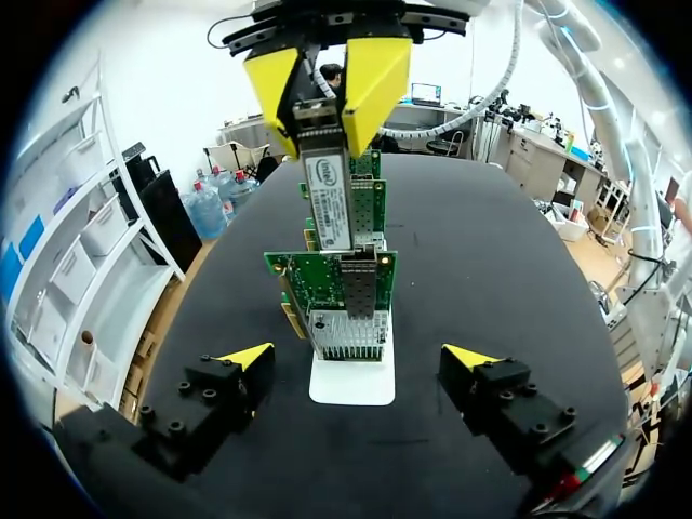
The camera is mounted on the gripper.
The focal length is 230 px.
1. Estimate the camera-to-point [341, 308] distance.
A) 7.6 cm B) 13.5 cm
B
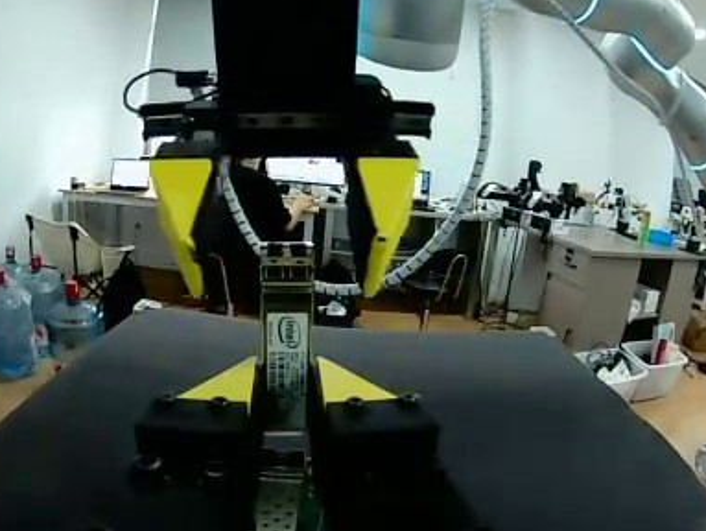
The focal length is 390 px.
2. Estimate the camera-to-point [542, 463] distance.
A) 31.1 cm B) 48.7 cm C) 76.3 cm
A
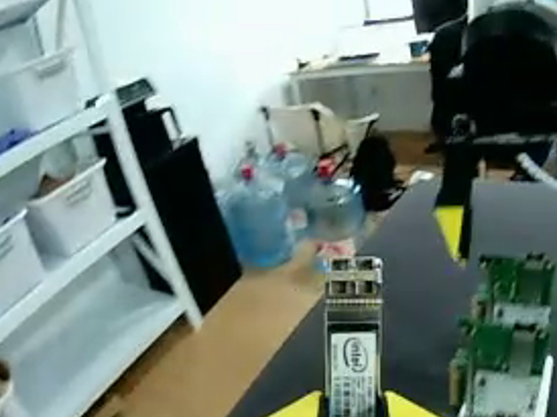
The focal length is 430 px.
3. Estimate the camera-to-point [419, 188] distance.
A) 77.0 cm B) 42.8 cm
A
